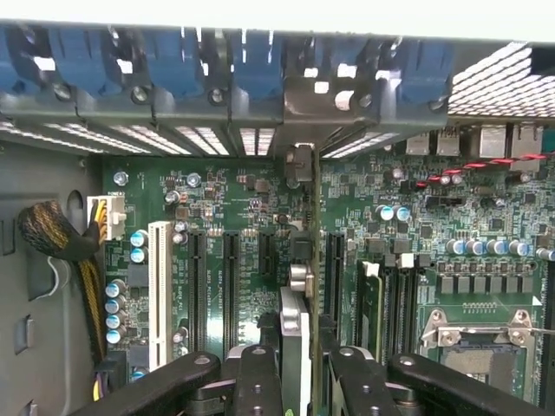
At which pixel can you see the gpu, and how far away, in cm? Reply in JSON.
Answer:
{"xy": [295, 305], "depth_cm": 15.5}

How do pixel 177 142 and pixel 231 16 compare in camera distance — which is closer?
pixel 231 16

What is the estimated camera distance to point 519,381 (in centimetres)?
22.1

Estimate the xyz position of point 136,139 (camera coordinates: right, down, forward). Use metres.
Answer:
(-0.056, -0.029, 0.136)

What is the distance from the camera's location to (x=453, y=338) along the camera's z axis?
212 millimetres

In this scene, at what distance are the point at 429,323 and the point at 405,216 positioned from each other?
72mm

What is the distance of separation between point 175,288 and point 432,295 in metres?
0.16

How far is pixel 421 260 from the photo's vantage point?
0.20m

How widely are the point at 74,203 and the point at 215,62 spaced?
13.6 centimetres

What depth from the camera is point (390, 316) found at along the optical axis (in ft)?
0.70

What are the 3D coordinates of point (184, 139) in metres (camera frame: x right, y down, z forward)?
(-0.036, -0.029, 0.135)

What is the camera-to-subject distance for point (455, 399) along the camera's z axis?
0.08m

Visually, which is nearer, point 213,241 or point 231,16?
point 231,16

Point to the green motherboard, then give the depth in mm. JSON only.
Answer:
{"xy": [218, 202], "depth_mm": 205}

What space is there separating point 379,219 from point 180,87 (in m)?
0.16

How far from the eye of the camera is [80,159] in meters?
0.18

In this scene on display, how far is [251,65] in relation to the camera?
81 millimetres

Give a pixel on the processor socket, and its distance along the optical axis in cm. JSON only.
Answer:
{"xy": [473, 347], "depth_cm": 21.6}

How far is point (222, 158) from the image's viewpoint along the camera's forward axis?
8.02 inches

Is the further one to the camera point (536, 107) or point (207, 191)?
point (207, 191)
